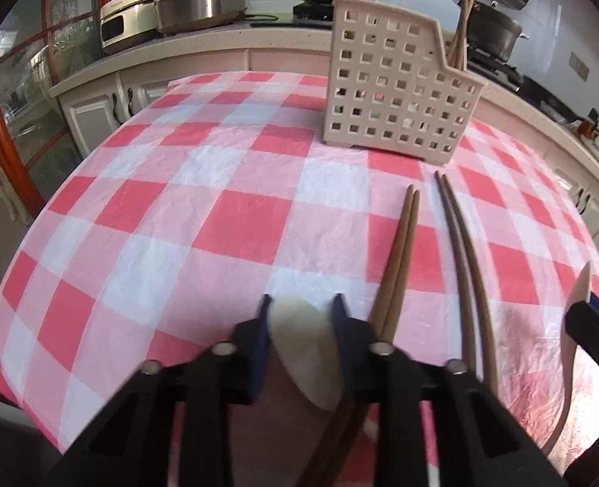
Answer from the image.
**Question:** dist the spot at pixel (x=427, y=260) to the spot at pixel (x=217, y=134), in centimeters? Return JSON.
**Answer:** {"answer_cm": 23.8}

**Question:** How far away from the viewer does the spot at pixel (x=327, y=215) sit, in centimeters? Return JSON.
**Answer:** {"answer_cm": 17.7}

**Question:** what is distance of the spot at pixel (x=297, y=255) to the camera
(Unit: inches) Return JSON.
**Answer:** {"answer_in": 6.1}

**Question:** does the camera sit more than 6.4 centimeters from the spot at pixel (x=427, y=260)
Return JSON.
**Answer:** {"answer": true}

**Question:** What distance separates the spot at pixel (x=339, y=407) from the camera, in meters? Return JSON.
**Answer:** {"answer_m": 0.096}

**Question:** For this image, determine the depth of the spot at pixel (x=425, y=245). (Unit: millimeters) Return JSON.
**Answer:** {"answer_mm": 166}

